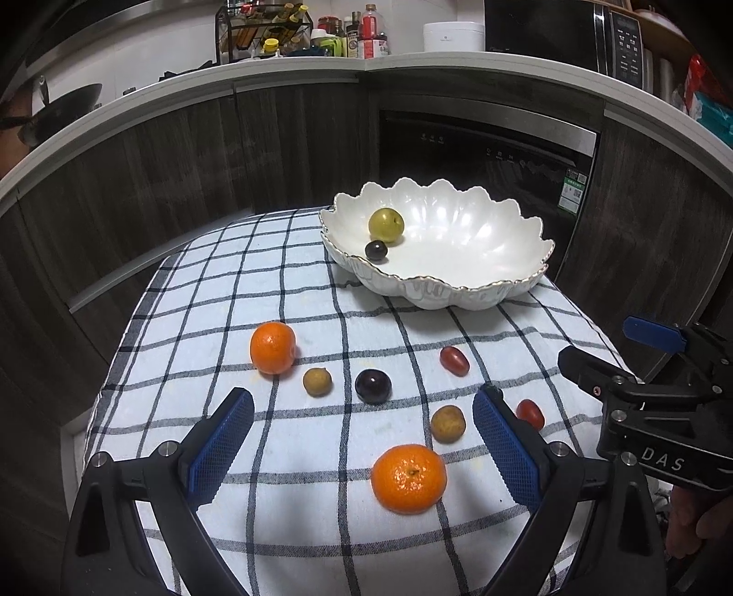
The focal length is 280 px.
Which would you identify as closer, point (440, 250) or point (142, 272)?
point (440, 250)

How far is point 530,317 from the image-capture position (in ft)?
0.890

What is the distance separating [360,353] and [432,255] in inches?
7.19

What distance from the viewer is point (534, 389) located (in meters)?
0.209

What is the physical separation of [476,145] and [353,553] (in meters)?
0.700

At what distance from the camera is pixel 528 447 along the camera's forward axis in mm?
68

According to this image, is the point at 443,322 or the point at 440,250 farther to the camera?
the point at 440,250

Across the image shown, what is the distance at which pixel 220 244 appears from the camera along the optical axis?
0.415 m

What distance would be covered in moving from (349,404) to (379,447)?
44mm

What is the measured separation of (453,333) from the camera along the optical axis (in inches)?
10.54

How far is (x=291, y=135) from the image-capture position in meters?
0.609

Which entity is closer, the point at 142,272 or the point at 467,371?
the point at 467,371

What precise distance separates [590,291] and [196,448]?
650mm

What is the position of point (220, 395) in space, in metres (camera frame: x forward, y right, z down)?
(0.218, -0.125, 0.073)

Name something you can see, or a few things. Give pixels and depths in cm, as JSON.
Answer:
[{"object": "dark grape", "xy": [376, 250], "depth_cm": 33.8}, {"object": "green fruit", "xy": [386, 225], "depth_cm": 35.3}, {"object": "white scalloped bowl", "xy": [481, 271], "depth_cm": 33.2}, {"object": "dark plum", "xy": [372, 386], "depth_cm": 20.6}, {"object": "checked cloth", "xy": [293, 284], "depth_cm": 33.3}, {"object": "oven", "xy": [485, 160], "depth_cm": 51.8}]

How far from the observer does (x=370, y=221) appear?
14.24 inches

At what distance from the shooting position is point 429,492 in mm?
133

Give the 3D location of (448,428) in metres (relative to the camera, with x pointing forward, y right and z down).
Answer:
(0.174, 0.059, 0.079)
